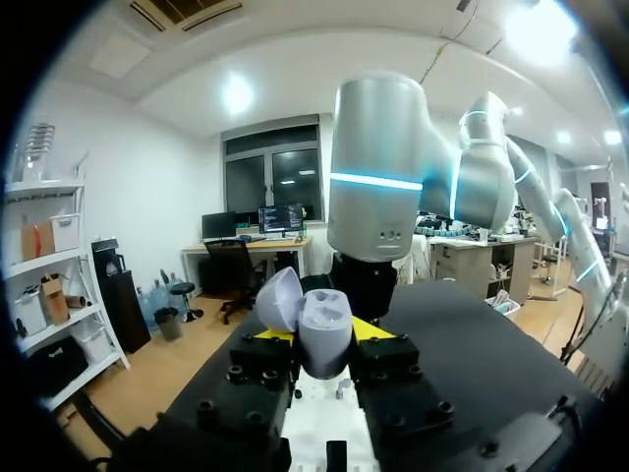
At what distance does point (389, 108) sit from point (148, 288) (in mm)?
2544

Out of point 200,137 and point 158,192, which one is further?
point 200,137

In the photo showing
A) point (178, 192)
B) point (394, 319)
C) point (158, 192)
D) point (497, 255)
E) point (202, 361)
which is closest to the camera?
point (394, 319)

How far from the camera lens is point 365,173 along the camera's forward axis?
0.168 m

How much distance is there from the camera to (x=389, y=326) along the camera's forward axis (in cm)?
42.9

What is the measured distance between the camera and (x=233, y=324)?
1.813 metres

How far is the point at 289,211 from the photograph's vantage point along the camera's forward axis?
8.330 feet

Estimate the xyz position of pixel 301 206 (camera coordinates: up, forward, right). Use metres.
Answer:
(0.415, 2.540, -0.281)

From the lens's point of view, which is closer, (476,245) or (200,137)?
(476,245)

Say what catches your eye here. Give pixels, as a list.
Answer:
- case [326, 329]

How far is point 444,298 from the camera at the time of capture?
52.6cm

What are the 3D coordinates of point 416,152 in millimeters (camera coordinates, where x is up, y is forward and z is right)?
(79, 162, 83)

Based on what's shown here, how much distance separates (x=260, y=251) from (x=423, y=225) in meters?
1.648

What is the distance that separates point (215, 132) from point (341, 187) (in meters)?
3.395

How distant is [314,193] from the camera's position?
2.956 m

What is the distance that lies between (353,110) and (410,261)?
1209mm

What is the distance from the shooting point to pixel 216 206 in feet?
9.897

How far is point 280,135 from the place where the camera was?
287.3 centimetres
